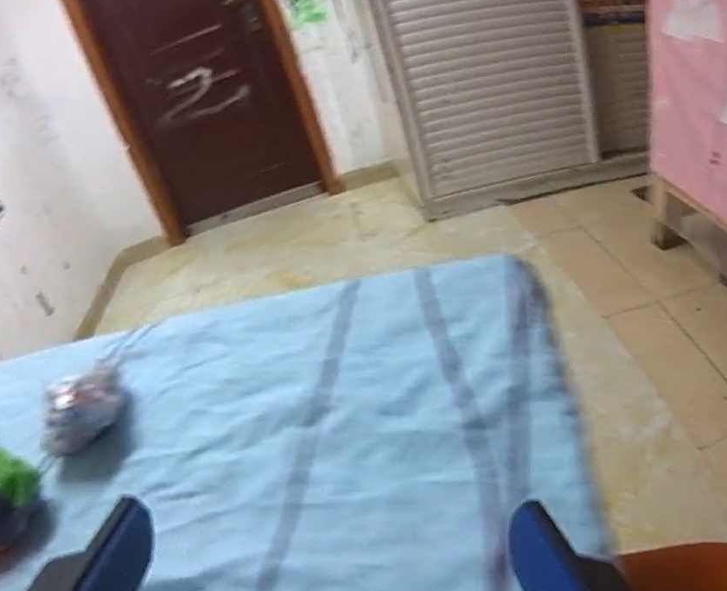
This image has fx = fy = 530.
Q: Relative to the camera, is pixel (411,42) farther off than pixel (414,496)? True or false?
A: true
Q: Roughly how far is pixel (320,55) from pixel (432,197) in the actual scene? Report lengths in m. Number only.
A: 0.88
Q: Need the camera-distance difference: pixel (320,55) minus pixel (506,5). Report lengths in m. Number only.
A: 0.59
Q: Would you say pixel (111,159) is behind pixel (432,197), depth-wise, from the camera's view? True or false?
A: true
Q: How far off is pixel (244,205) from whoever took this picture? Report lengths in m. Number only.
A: 2.60
